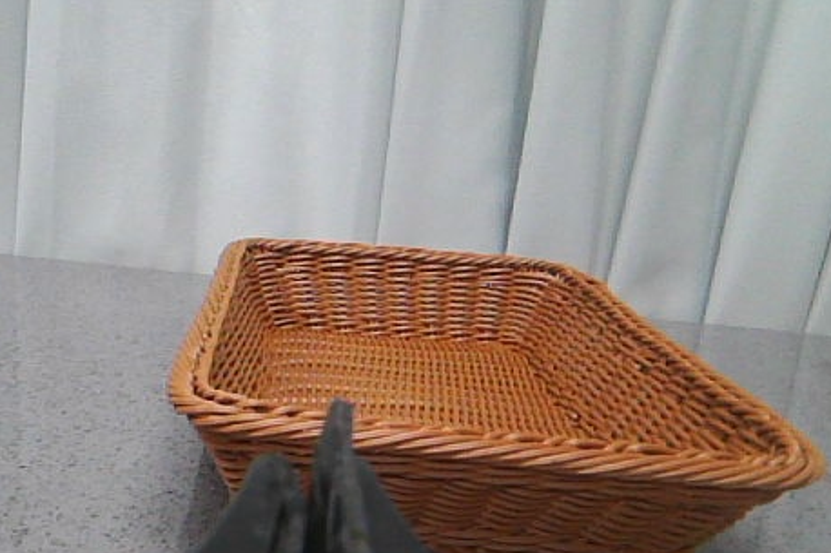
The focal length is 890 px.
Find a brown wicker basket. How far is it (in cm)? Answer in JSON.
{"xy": [605, 417], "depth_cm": 46.2}
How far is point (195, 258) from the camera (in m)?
0.796
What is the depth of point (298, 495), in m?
0.112
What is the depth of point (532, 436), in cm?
31.0
